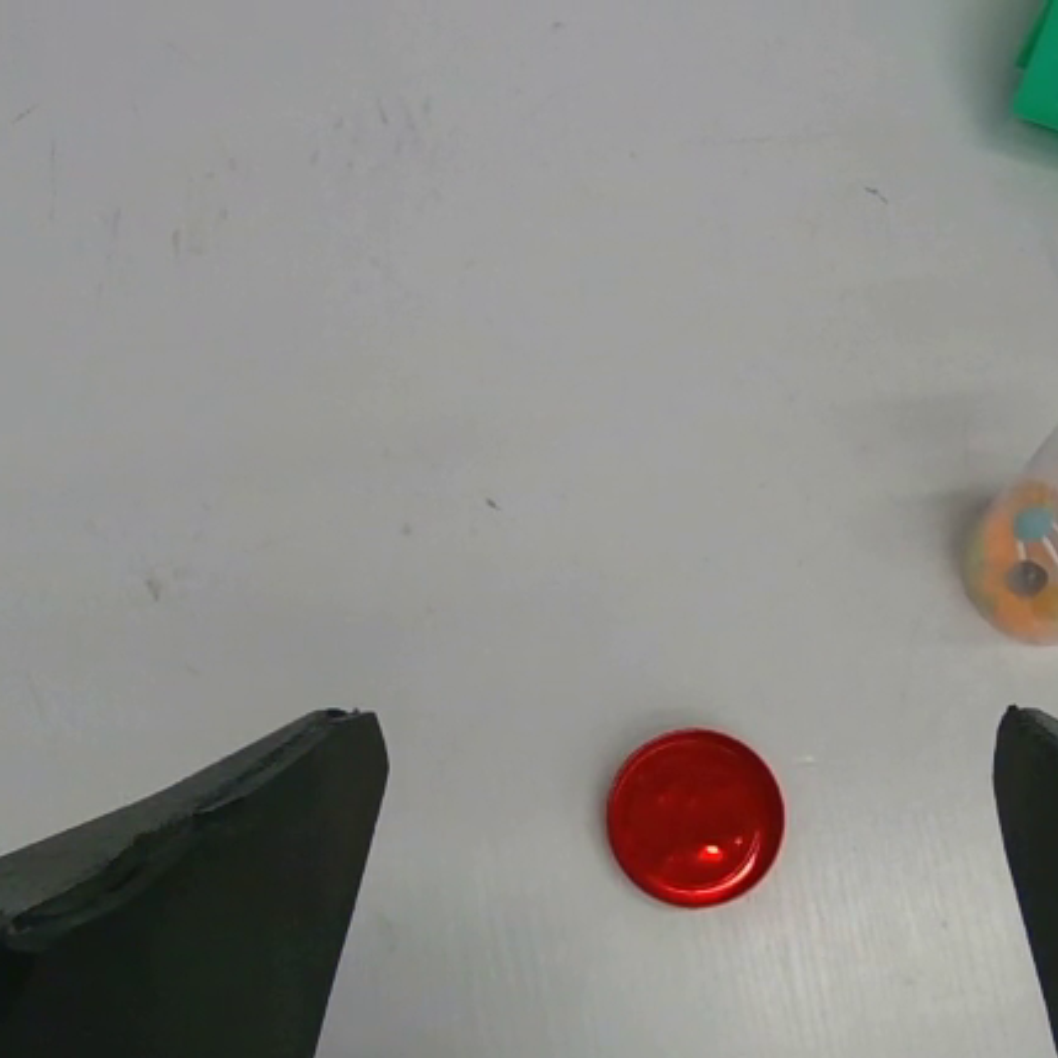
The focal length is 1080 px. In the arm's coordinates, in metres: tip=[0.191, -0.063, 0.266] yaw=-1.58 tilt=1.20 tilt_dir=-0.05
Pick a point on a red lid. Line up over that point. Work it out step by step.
Red lid: at (696, 812)
Where the gripper would land: (618, 876)
Offset right in the picture ~ 0.028 m
Offset up in the picture ~ 0.022 m
Picture right, in the arm's axes = (cos(yaw), sin(yaw)) = (cos(-1.58), sin(-1.58)) = (-0.009, -1.000)
Picture up, in the arm's axes = (-sin(yaw), cos(yaw)) = (1.000, -0.009)
Move = offset right * picture right + offset up * picture up = 0.028 * (-0.009, -1.000) + 0.022 * (1.000, -0.009) = (0.022, -0.028) m
Target = tip + move = (0.191, -0.063) + (0.022, -0.028) = (0.213, -0.091) m
Length of the move = sqrt(0.022**2 + (-0.028)**2) = 0.036 m
Lined up to begin with (within 0.02 m)? 0.036 >= 0.02, so no
